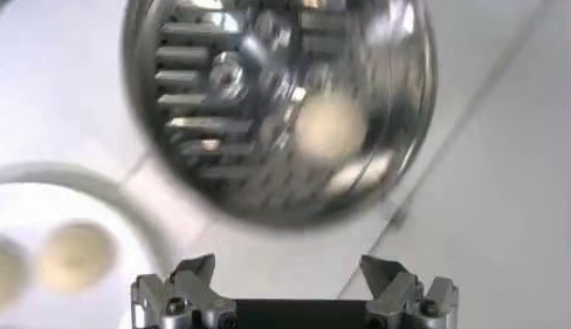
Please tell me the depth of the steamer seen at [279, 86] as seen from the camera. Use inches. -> 17.4 inches
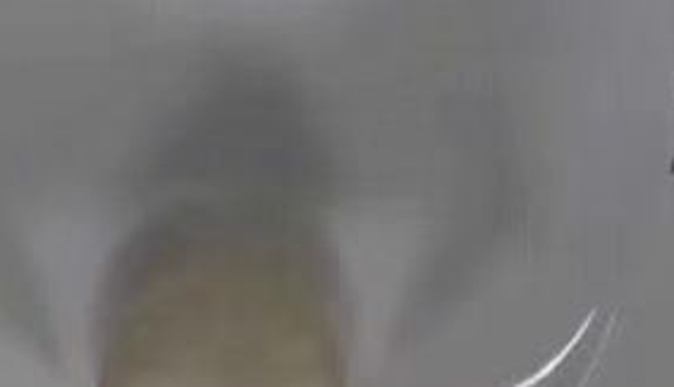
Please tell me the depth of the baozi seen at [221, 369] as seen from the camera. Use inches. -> 10.3 inches
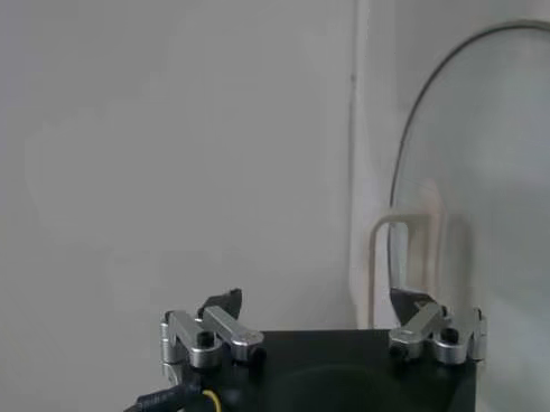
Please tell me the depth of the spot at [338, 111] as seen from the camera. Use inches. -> 21.4 inches
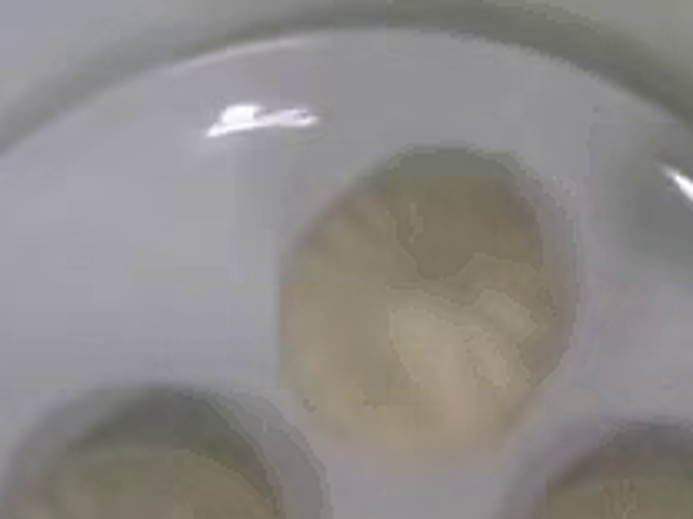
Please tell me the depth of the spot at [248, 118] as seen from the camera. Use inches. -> 13.2 inches
